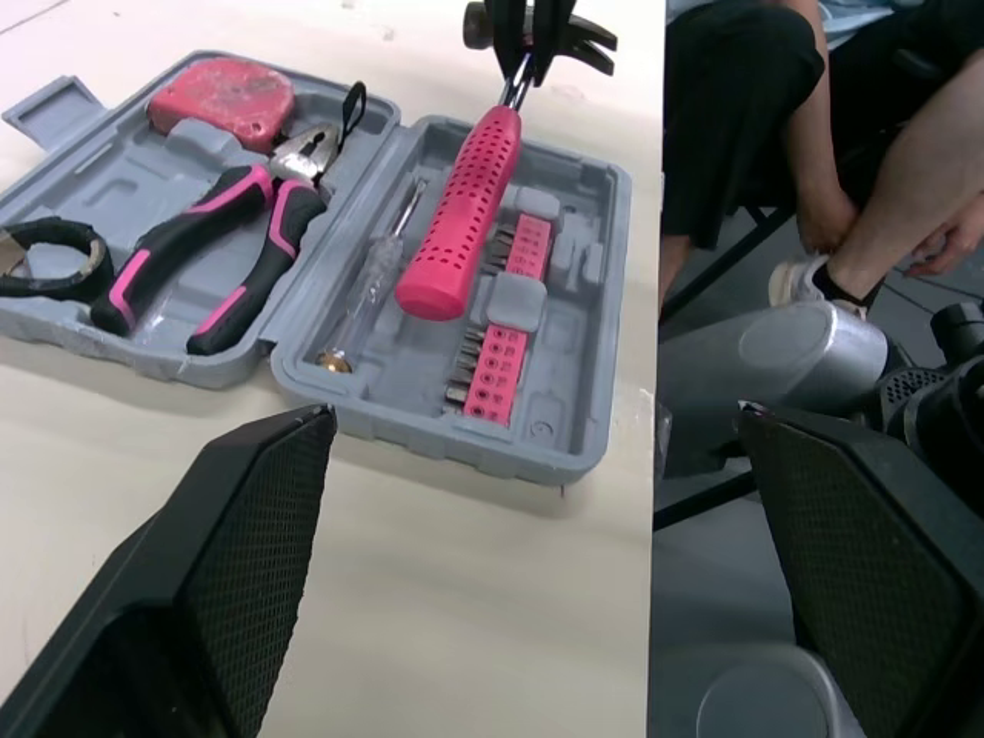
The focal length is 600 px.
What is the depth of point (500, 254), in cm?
27.3
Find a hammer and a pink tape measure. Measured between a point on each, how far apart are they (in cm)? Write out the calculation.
Hammer: pixel (463, 202), depth ≈ 20.8 cm
Pink tape measure: pixel (232, 96), depth ≈ 30.4 cm
Gap in the image plane ≈ 14.7 cm
Depth gap = 30.4 - 20.8 = 9.6 cm
Straight-line distance = √(gap in the image plane² + depth gap²) = √(14.7² + 9.6²) = 17.6 cm
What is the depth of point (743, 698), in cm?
25.6
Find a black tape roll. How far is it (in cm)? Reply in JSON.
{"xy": [39, 254], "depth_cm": 22.8}
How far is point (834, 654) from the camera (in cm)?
7.6
